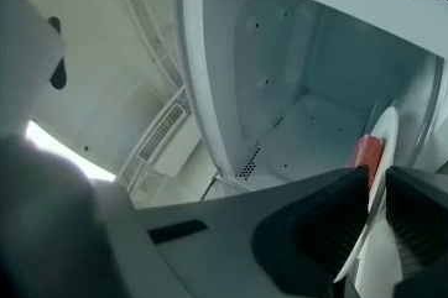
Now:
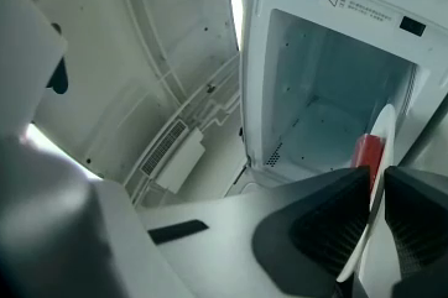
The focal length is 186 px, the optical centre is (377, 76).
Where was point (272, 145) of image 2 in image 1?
[246, 153]
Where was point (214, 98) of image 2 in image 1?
hidden
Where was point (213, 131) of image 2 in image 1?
hidden
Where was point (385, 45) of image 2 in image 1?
[397, 24]
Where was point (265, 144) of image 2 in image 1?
[232, 154]
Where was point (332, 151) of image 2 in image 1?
[322, 157]
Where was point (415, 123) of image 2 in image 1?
[436, 153]
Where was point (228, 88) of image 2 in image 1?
hidden
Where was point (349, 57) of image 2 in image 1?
[346, 42]
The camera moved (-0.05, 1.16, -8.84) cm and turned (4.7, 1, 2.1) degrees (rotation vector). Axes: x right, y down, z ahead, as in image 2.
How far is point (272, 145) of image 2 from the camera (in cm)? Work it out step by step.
In image 1: (246, 153)
Lens distortion: too large to triangulate
Estimated depth ≈ 30.7 cm
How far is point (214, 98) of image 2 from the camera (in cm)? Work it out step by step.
In image 1: hidden, so can't triangulate
Estimated depth ≈ 262.3 cm
